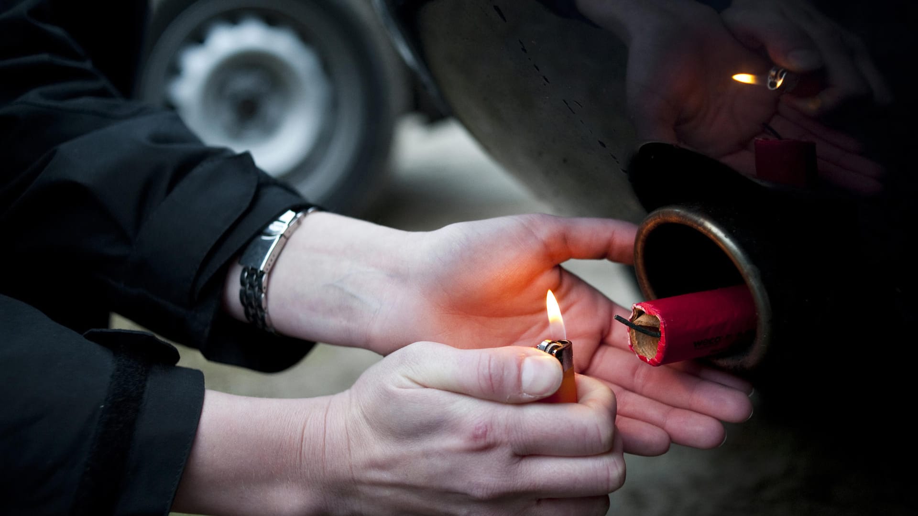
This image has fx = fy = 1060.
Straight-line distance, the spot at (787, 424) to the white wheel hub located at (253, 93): 1345 mm.
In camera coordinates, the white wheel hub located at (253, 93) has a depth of 2302 mm.
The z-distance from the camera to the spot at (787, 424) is 1534 mm.
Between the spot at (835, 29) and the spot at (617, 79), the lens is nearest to the spot at (835, 29).
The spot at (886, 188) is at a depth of 915 mm.
